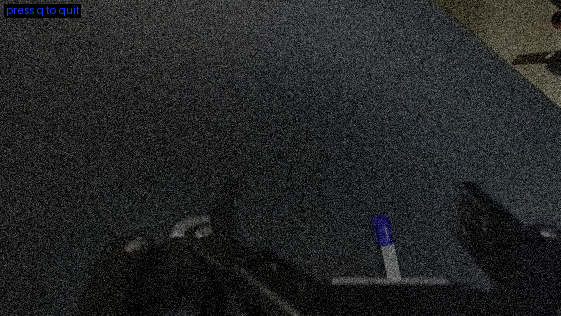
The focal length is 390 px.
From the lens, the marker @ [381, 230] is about 48.4 centimeters away.
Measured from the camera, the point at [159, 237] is 52.8 centimeters away.
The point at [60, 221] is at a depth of 53.8 centimeters.
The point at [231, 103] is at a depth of 48.0 centimeters.
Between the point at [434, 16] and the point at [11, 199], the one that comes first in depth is the point at [434, 16].
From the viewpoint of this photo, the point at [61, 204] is 53.2 centimeters away.
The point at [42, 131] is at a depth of 51.2 centimeters.
